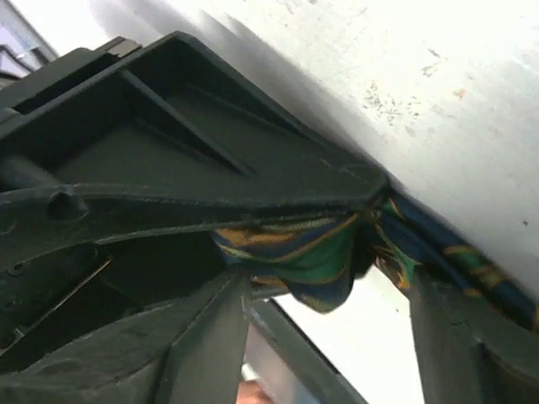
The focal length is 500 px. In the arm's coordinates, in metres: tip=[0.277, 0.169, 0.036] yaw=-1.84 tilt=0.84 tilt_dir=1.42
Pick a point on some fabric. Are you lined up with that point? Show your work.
Fabric: pixel (309, 255)
Spot straight below the gripper: (332, 273)
Offset right in the image ≈ -0.007 m
Offset up in the image ≈ 0.004 m
Image right, in the arm's axes = (cos(yaw), sin(yaw)) = (cos(-1.84), sin(-1.84)) = (-0.266, -0.964)
Image up, in the arm's axes = (-sin(yaw), cos(yaw)) = (0.964, -0.266)
Move = offset right * image right + offset up * image up = -0.007 * (-0.266, -0.964) + 0.004 * (0.964, -0.266) = (0.006, 0.006) m
Goal = tip + move = (0.277, 0.169) + (0.006, 0.006) = (0.283, 0.175) m
Distance to move = sqrt(0.006^2 + 0.006^2) = 0.008 m
Lined up (within 0.02 m)? 0.008 < 0.02, so yes
